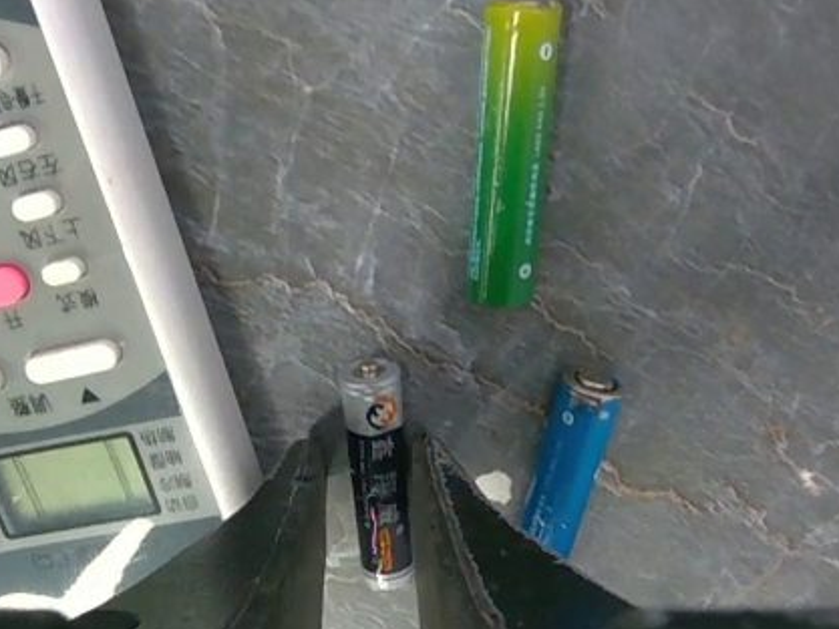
Looking at this photo, is the green battery seen at x=526, y=21 or the blue battery seen at x=584, y=400 farther from where the picture was taken? Answer: The blue battery
length the green battery seen at x=526, y=21 please Answer: 4.2 cm
